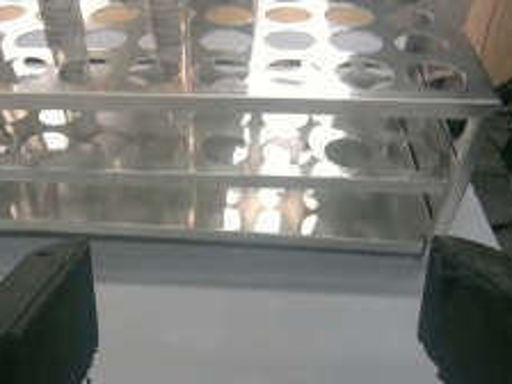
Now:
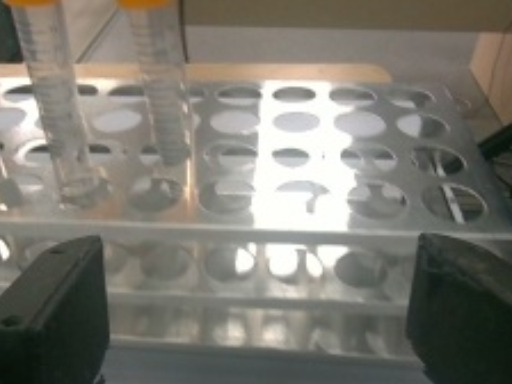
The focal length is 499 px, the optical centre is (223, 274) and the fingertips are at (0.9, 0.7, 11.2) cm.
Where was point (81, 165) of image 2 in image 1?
[79, 50]
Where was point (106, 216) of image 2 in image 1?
[104, 88]
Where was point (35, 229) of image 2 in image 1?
[35, 100]
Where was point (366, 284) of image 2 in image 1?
[355, 163]
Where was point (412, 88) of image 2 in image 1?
[413, 9]
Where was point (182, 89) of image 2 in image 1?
out of view
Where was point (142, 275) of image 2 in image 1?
[141, 157]
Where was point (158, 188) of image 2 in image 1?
[156, 70]
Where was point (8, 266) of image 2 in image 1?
[8, 153]
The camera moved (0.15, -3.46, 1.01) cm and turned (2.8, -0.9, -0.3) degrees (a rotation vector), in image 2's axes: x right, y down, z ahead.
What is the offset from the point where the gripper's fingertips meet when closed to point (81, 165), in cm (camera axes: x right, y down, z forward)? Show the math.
Match in image 1: (79, 50)
Lens distortion: small
With the camera's turn undone = (79, 50) rotated by (-2.8, 0.9, 0.3) degrees = (91, 79)
Parallax in y = 79 - 165 = -86 px
Pixels from centre = 79 - 274 = -195 px
Depth = (focal length * move down - pixels from centre * move ahead) / parallax = (499 * (-3.46) - (-195) * 1.01) / (-86) = (-1726.54 - (-196.95)) / (-86) = -1529.59 / (-86) = 17.8 cm
Right of the camera = (x - centre x) * depth / focal length = (81 - 223) * 17.8 / 499 = -5.1 cm
Down from the camera = (y - centre y) * depth / focal length = (165 - 274) * 17.8 / 499 = -3.9 cm
Offset = (right, down, depth) - fingertips = (-5.1, -3.9, 17.8) - (0.9, 0.7, 11.2) = (-6.0, -4.6, 6.6) cm
If I closed now, would that point be between the fingertips? no
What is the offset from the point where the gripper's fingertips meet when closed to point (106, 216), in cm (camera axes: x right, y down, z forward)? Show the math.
Match in image 1: (104, 88)
Lens distortion: small
With the camera's turn undone = (104, 88) rotated by (-2.8, 0.9, 0.3) degrees = (115, 115)
Parallax in y = 115 - 216 = -101 px
Pixels from centre = 115 - 274 = -159 px
Depth = (focal length * move down - pixels from centre * move ahead) / parallax = (499 * (-3.46) - (-159) * 1.01) / (-101) = (-1726.54 - (-160.59)) / (-101) = -1565.95 / (-101) = 15.5 cm
Right of the camera = (x - centre x) * depth / focal length = (106 - 223) * 15.5 / 499 = -3.6 cm
Down from the camera = (y - centre y) * depth / focal length = (216 - 274) * 15.5 / 499 = -1.8 cm
Offset = (right, down, depth) - fingertips = (-3.6, -1.8, 15.5) - (0.9, 0.7, 11.2) = (-4.5, -2.5, 4.3) cm
If I closed now, would that point be between the fingertips? no
